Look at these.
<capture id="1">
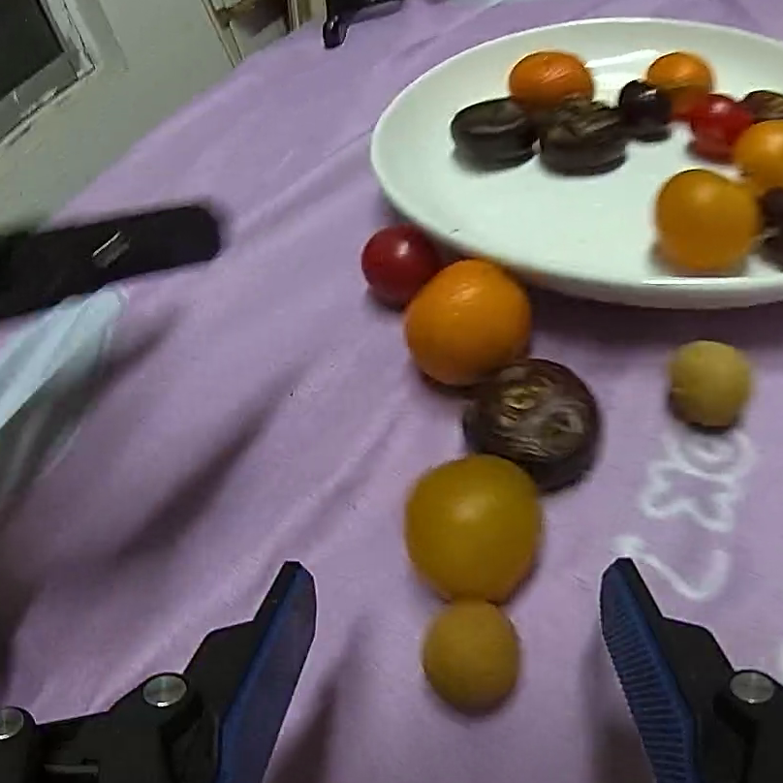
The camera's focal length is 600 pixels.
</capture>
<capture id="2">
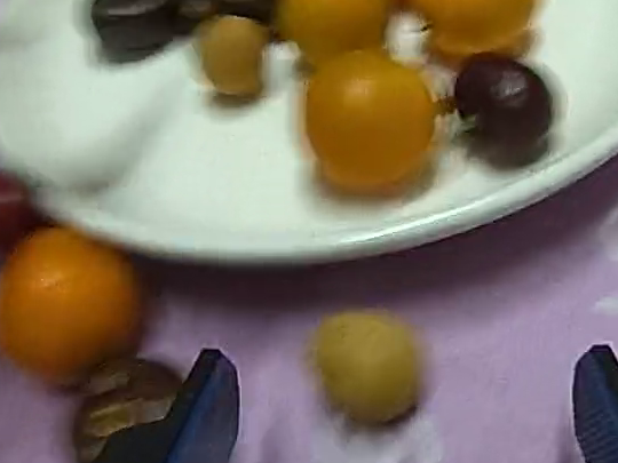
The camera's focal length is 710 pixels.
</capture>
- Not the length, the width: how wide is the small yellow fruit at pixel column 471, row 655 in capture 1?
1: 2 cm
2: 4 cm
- 1
